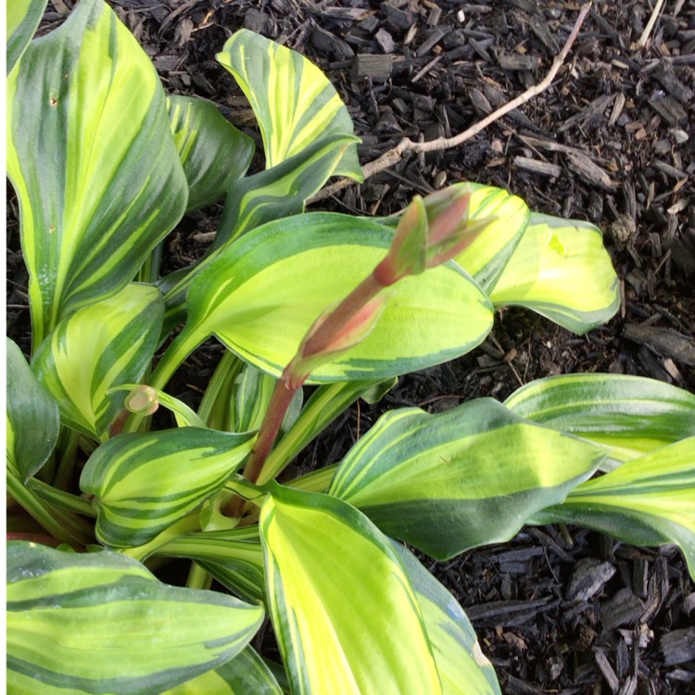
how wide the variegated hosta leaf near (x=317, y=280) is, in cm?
6.7 centimetres
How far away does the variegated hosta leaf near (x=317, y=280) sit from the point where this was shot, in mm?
435 millimetres
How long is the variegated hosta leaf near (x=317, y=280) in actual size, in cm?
12.0 centimetres
